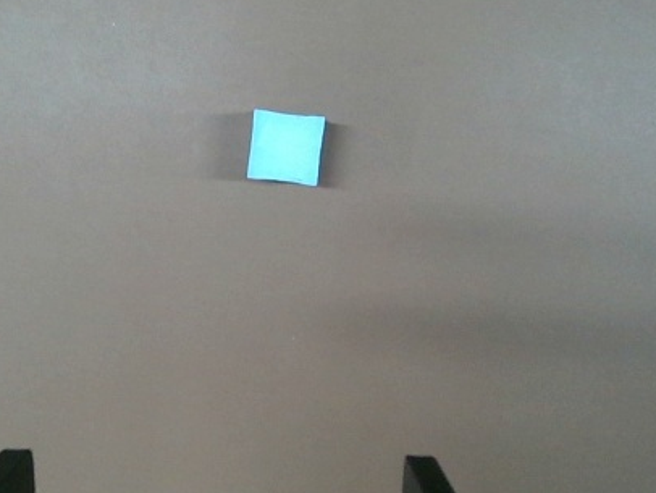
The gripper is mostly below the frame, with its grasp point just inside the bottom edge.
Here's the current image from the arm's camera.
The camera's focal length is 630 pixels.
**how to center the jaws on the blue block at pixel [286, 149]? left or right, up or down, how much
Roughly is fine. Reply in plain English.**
0.03 metres to the right and 0.12 metres up in the gripper frame.

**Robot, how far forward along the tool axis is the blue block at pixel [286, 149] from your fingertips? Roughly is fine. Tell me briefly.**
About 0.39 metres, forward only.

